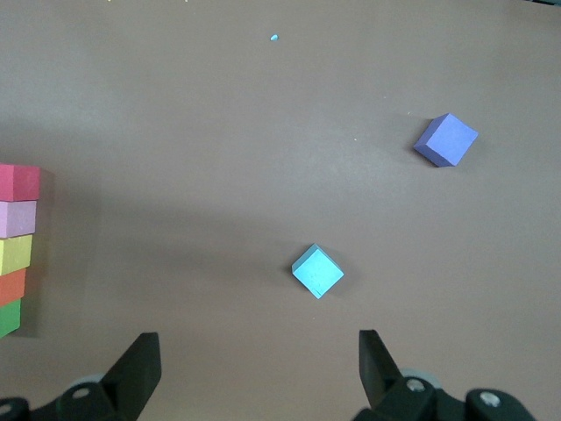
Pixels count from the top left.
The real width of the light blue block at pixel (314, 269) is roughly 0.069 metres.
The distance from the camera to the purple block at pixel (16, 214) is 0.566 metres.
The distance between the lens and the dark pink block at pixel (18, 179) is 0.552 metres.
